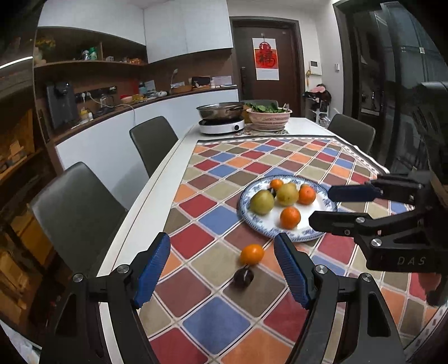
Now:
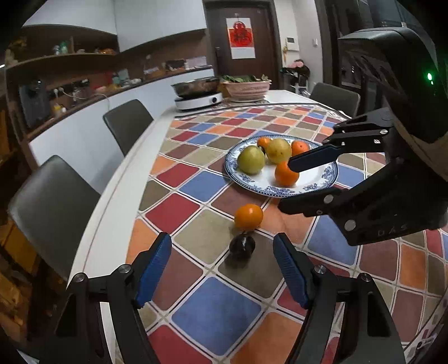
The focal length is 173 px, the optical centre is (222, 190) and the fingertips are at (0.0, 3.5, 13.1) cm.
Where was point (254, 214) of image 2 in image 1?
[257, 252]
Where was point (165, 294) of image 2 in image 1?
[178, 305]
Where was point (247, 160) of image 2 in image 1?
[258, 203]
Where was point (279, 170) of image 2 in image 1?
[283, 214]
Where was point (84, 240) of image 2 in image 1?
[110, 254]
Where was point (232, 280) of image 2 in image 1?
[232, 301]
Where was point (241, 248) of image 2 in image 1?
[242, 278]
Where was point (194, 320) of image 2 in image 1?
[199, 327]
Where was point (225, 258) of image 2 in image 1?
[229, 284]
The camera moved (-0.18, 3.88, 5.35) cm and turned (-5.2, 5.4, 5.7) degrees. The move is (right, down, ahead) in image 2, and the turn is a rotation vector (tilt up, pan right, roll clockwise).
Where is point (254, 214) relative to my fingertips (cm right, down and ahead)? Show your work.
Same point in image 1: (257, 252)
Lens distortion: too large to triangulate
Depth ≈ 20.2 cm
Right of the camera ≈ 3.9 cm
Down from the camera ≈ 2.8 cm
Offset = (right, down, depth) − fingertips = (3.9, 2.8, 20.2) − (0.0, 3.5, 13.1) = (3.9, -0.7, 7.1) cm
Between the fingers? no
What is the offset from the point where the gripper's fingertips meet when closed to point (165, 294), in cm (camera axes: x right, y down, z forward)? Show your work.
Same point in image 1: (178, 305)
Lens distortion: too large to triangulate
Depth ≈ 15.7 cm
Right of the camera ≈ -6.2 cm
Down from the camera ≈ 11.5 cm
Offset = (right, down, depth) − fingertips = (-6.2, 11.5, 15.7) − (0.0, 3.5, 13.1) = (-6.2, 8.0, 2.6) cm
Between the fingers? no
